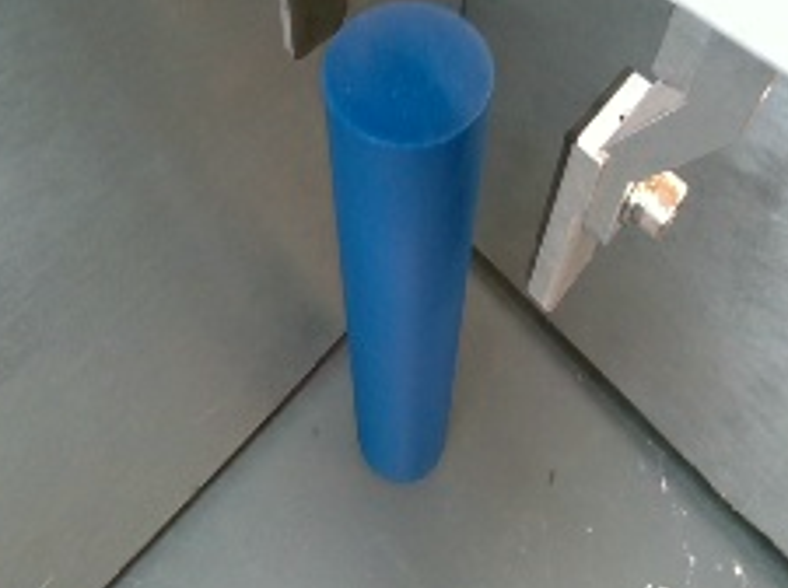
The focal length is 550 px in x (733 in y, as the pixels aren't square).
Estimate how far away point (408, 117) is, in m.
0.121
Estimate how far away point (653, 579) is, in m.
0.215
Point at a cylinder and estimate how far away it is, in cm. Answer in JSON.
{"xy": [408, 85], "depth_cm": 12.6}
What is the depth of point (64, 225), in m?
0.200
